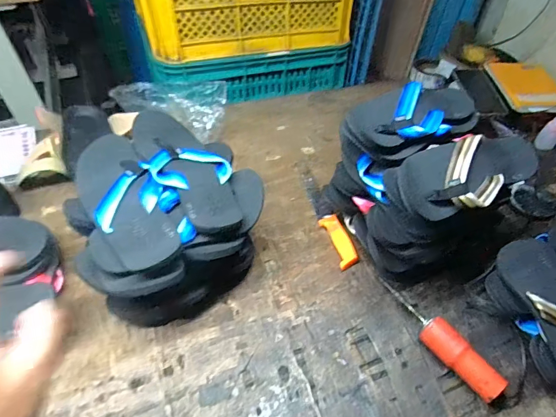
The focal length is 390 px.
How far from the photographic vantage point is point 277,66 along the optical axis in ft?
3.357

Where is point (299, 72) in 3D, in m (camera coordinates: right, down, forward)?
(0.063, -0.368, 1.060)

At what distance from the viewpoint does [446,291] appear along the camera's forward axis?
615 mm

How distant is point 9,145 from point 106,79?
154.9 centimetres

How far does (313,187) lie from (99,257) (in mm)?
413

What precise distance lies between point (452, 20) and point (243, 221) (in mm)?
928

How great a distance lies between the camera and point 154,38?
914 millimetres

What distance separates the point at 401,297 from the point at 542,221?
13.73 inches

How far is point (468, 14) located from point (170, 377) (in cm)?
116.9

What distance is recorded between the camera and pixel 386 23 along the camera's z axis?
42.26 inches

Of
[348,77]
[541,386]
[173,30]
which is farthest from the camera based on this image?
[348,77]

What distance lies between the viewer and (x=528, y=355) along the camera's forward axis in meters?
0.514

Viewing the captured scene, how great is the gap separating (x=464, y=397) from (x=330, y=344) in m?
0.199

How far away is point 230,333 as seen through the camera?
0.584m

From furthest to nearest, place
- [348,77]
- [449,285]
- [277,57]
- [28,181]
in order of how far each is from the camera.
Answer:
[348,77]
[277,57]
[28,181]
[449,285]

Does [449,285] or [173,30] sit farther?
[173,30]

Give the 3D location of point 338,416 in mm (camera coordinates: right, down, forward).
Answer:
(81, 275, 502)

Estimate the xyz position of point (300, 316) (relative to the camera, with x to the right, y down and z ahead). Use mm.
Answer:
(37, 168, 598)

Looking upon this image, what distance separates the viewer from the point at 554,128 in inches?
32.74

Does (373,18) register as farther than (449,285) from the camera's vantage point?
Yes

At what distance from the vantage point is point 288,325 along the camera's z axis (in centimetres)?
59.0

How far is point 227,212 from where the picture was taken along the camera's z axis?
57.3 centimetres

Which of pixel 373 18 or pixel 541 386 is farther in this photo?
pixel 373 18
